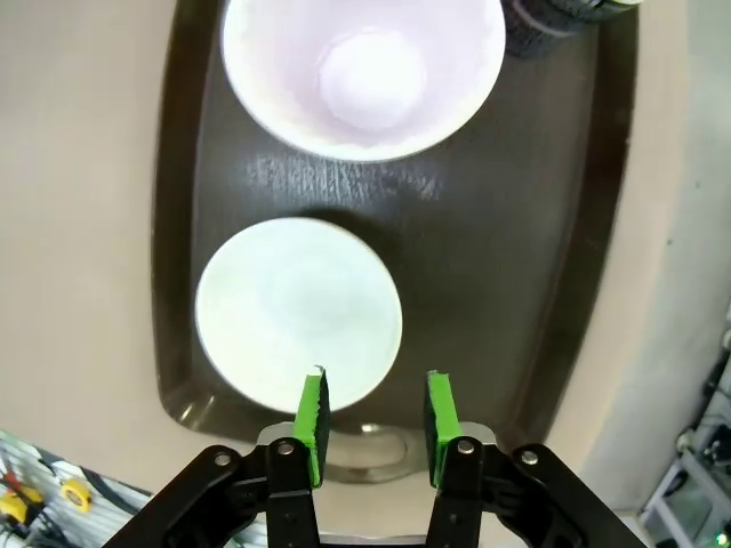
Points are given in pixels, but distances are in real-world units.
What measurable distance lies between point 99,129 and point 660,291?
1.529 meters

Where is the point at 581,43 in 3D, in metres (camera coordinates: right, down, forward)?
(0.138, -0.156, 0.215)

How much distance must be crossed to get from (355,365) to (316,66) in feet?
0.577

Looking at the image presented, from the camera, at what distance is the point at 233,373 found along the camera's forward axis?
0.227 meters

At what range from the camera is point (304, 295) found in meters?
0.219

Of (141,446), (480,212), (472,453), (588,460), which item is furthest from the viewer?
(588,460)

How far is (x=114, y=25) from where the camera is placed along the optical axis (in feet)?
0.712

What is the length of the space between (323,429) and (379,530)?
0.972ft

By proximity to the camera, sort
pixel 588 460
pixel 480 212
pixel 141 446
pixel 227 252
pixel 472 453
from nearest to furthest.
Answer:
1. pixel 472 453
2. pixel 227 252
3. pixel 480 212
4. pixel 141 446
5. pixel 588 460

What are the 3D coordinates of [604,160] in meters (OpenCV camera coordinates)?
(0.149, -0.078, 0.227)

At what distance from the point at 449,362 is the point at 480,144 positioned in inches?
5.87

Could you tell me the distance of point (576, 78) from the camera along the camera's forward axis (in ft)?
0.730

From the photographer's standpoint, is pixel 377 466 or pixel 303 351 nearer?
pixel 303 351

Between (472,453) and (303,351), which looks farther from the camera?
(303,351)

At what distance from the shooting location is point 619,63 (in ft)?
0.672

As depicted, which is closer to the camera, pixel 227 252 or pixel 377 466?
pixel 227 252

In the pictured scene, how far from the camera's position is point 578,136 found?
0.235 m

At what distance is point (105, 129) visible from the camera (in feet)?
0.791

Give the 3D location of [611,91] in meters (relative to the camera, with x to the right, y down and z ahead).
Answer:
(0.153, -0.122, 0.214)

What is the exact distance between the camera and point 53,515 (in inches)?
23.12

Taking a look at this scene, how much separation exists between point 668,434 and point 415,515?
165.8 cm

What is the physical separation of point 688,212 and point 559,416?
126.1cm

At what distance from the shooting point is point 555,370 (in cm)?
27.0
